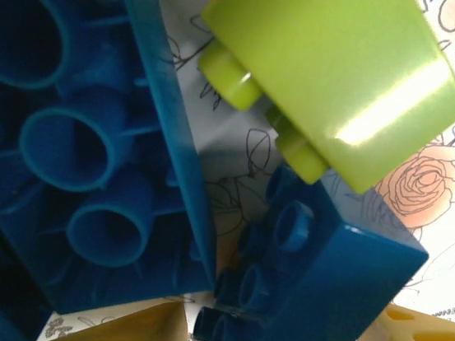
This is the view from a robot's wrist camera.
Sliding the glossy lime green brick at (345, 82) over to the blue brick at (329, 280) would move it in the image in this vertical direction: down.
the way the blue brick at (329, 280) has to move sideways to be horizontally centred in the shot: left.
